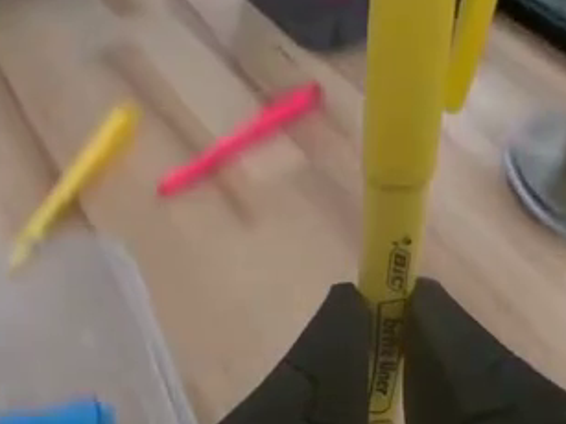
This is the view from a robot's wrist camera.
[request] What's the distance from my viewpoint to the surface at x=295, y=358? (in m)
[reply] about 0.07 m
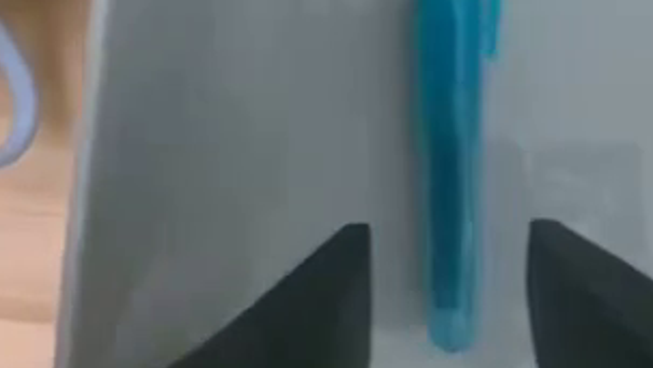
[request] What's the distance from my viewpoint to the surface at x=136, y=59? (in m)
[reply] about 0.07 m
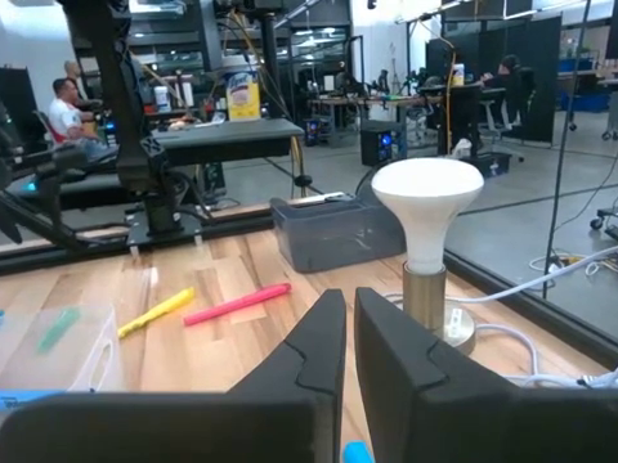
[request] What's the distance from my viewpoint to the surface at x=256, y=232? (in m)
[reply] about 0.77 m
